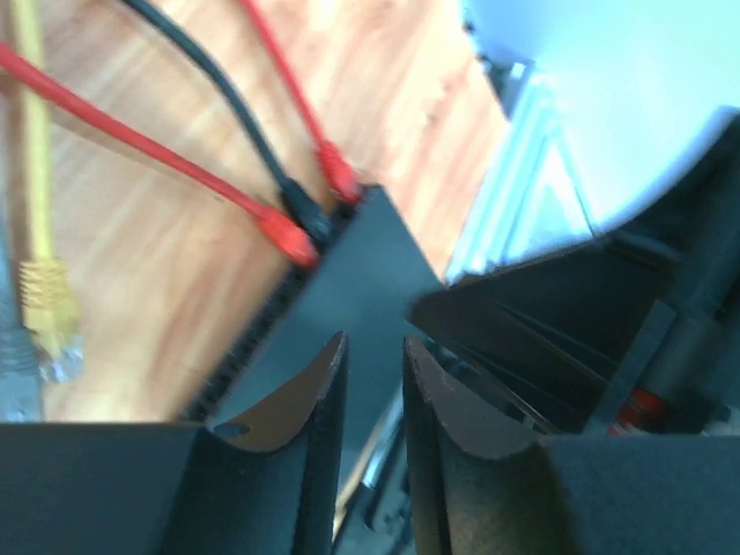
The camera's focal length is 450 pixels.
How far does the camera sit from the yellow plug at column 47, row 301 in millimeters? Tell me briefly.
Looks like 152 millimetres.
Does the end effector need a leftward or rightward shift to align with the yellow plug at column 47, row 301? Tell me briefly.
Going by the photo, left.
